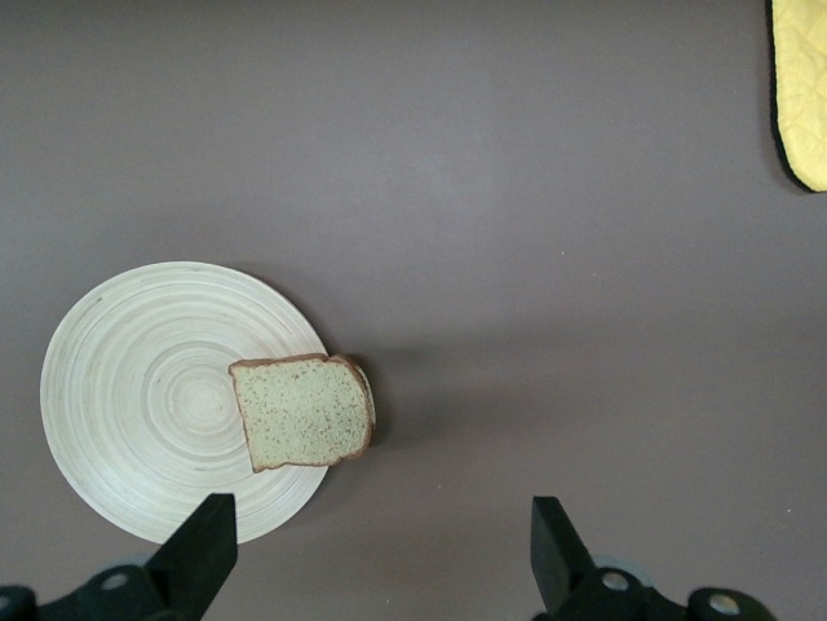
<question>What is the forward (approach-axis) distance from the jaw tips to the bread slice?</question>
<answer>31.7cm forward.</answer>
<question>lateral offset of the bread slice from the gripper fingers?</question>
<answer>Approximately 9.9cm to the left.</answer>
